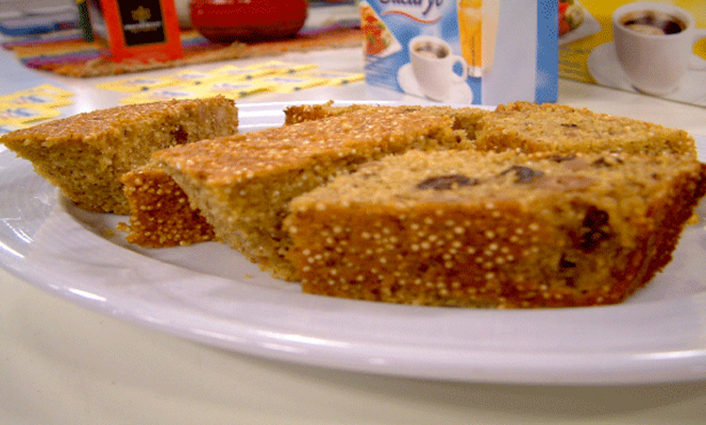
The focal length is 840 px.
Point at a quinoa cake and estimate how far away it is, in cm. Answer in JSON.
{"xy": [290, 171], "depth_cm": 22.4}
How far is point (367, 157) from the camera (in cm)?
23.7
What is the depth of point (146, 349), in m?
0.213
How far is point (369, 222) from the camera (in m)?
0.206
